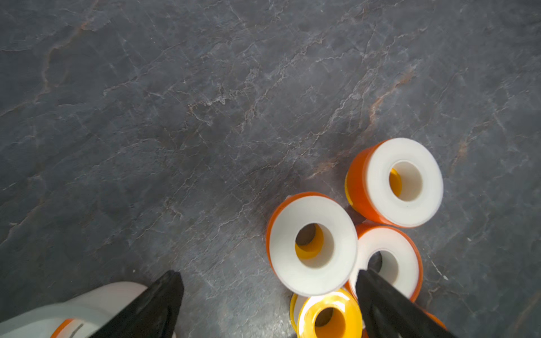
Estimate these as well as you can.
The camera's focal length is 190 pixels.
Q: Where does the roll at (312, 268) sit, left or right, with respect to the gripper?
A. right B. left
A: A. right
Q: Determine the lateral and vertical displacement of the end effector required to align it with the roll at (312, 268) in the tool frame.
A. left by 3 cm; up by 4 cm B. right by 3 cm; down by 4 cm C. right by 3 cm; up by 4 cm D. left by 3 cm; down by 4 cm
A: B. right by 3 cm; down by 4 cm
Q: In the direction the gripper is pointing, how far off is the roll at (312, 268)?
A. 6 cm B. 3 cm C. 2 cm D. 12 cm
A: B. 3 cm
